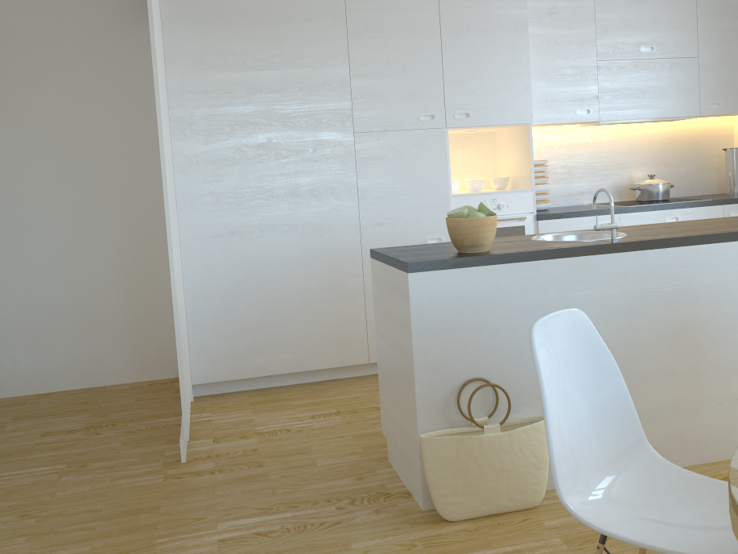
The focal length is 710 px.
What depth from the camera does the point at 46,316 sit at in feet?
15.2

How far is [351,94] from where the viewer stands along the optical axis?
14.2ft

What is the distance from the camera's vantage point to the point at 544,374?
1747mm

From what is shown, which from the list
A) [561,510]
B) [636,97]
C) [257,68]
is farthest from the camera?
[636,97]

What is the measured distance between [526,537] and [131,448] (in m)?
2.03

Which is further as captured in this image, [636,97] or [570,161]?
[570,161]

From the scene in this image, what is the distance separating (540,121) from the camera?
484 cm

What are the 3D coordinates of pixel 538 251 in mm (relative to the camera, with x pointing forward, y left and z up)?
(2764, -652, 99)

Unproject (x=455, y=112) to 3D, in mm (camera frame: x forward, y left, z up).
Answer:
(4484, -549, 1047)

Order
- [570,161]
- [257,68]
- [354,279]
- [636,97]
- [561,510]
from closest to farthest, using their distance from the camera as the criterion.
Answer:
[561,510], [257,68], [354,279], [636,97], [570,161]

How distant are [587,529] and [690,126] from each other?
4009 mm

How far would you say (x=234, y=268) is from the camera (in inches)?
169

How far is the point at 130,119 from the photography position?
181 inches

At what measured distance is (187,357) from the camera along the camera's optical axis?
410 centimetres

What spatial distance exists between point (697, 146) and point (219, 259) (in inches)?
151

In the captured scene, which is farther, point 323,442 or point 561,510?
point 323,442

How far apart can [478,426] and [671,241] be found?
3.60ft

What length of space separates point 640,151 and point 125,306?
13.0 feet

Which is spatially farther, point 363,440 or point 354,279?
point 354,279

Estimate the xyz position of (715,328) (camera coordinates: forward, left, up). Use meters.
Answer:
(2.99, -1.43, -0.21)

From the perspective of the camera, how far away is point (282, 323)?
4397mm

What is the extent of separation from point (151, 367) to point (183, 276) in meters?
0.95

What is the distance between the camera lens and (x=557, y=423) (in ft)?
5.74
